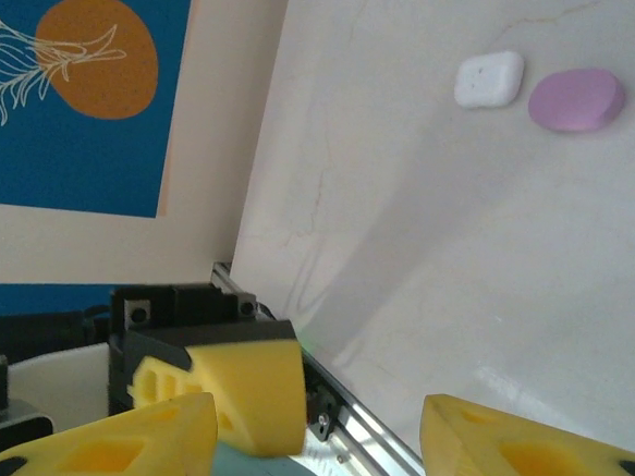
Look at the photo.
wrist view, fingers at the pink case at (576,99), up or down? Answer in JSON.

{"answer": "up"}

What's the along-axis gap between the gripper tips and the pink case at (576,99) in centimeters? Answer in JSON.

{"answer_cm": 25.4}

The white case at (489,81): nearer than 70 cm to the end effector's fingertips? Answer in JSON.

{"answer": true}

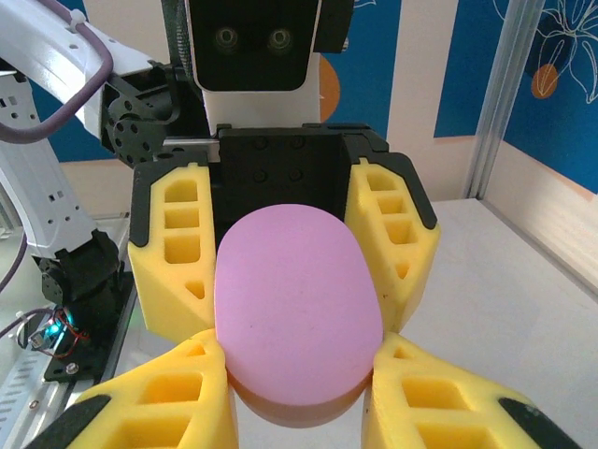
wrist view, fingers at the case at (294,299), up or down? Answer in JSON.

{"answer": "up"}

